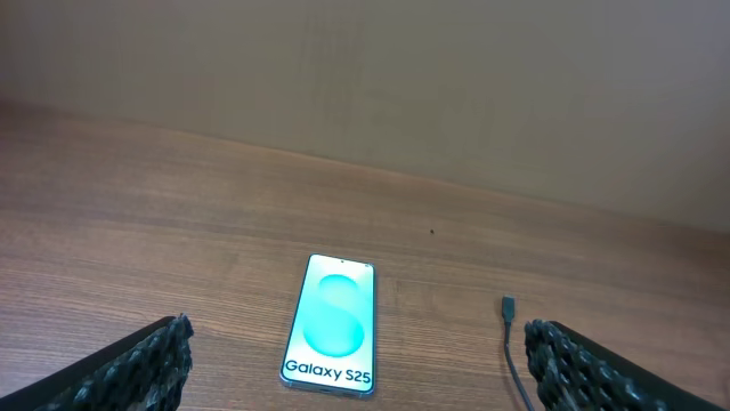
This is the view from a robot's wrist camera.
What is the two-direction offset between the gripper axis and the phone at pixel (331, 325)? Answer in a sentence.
The alignment correction needed for the phone at pixel (331, 325) in gripper coordinates is 0.028 metres to the left and 0.153 metres down.

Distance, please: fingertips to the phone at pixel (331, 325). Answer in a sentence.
The distance separating the phone at pixel (331, 325) from the fingertips is 0.224 metres.

